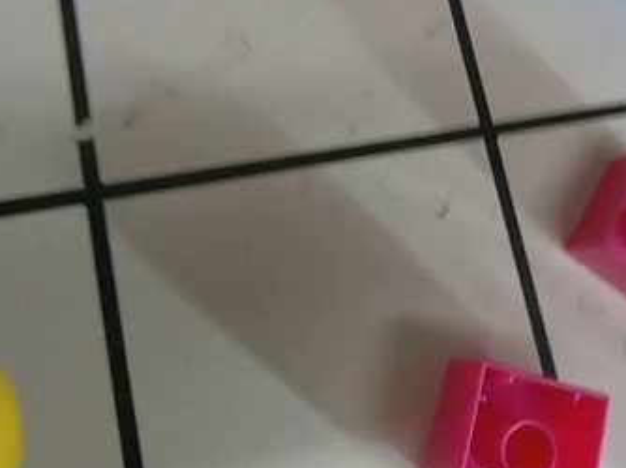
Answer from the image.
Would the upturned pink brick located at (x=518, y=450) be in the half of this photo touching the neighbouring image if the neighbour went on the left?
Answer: No.
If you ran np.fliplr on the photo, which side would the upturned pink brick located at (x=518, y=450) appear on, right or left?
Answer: Left.
